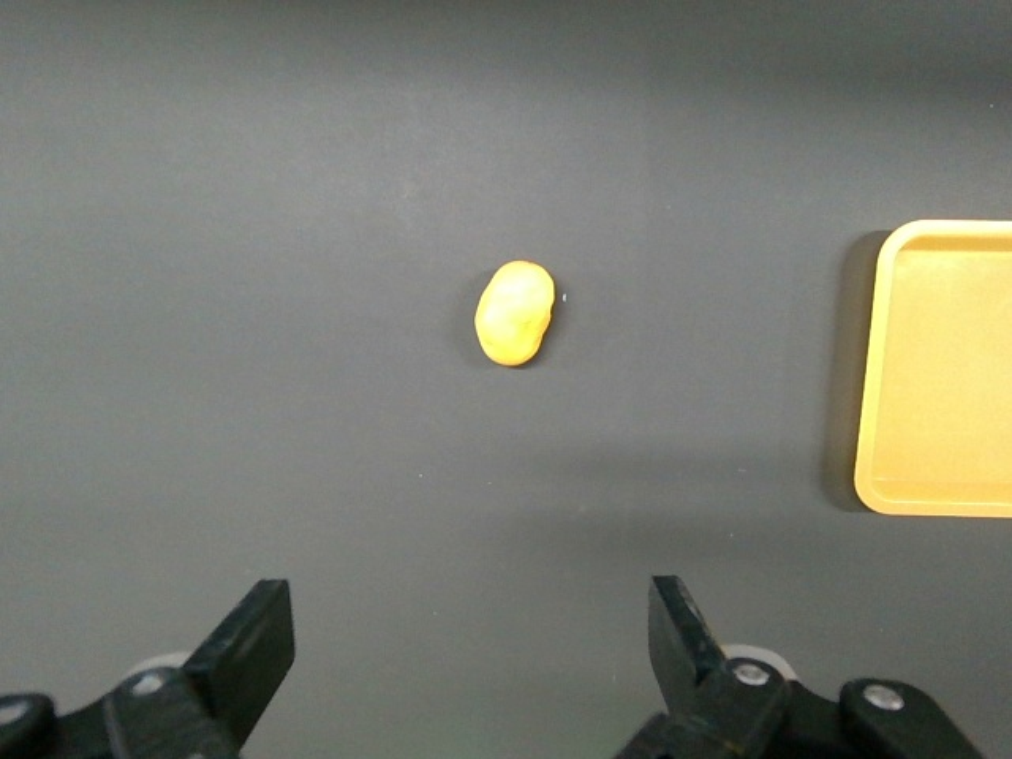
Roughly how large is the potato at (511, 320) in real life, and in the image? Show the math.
Actual size: about 9.5 cm
Edge pixels: (497, 364), (531, 262)
Size in the image = sqrt((531 - 497)^2 + (364 - 262)^2) = 108 px
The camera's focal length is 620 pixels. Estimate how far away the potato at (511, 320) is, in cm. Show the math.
Distance from the camera = focal length * actual size / size in the image = 620 * 9.5 / 108 = 54.5 cm
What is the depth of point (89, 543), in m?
0.622
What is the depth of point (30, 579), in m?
0.631
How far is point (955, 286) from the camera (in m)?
0.544
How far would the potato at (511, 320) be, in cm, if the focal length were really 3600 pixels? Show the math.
Distance from the camera = focal length * actual size / size in the image = 3600 * 9.5 / 108 = 316.7 cm
